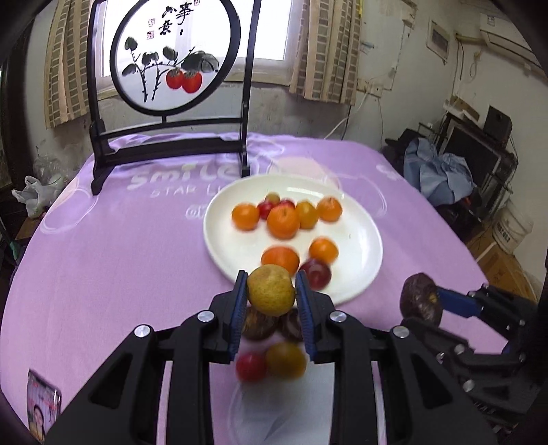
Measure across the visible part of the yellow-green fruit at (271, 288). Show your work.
True span ≈ 2.8 cm
Opposite edges: (271, 264), (271, 316)
Span in pixels = 316 − 264 = 52 px
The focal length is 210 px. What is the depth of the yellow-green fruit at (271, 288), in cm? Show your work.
Depth = focal length × true span ÷ span in pixels = 210 × 2.8 ÷ 52 = 11.3 cm
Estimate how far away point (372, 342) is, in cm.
6.6
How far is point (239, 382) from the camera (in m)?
0.160
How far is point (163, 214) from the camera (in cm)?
30.8
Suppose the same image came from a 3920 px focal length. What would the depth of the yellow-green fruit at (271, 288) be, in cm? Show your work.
Depth = focal length × true span ÷ span in pixels = 3920 × 2.8 ÷ 52 = 211.1 cm
